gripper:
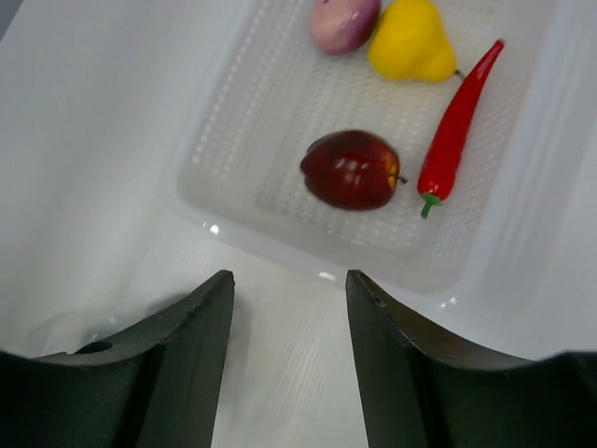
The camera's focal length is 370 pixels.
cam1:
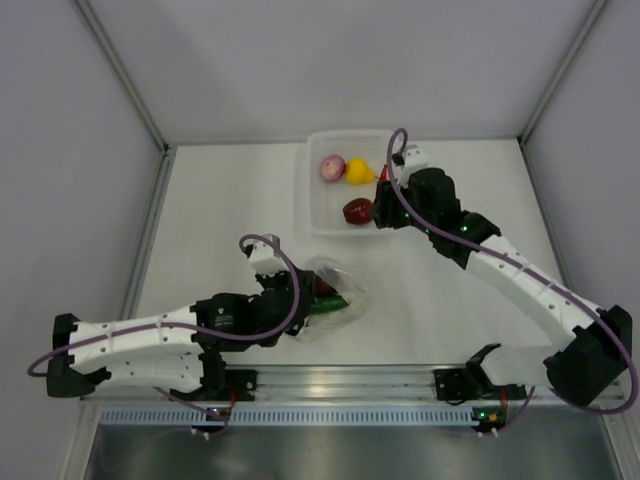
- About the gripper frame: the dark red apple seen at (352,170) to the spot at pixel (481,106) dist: 16 cm.
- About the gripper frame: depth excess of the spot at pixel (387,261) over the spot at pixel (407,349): 28 cm.
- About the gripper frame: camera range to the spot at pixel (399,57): 35 cm.
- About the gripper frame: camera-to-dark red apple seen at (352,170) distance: 31 cm.
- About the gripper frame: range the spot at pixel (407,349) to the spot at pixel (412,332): 1 cm.
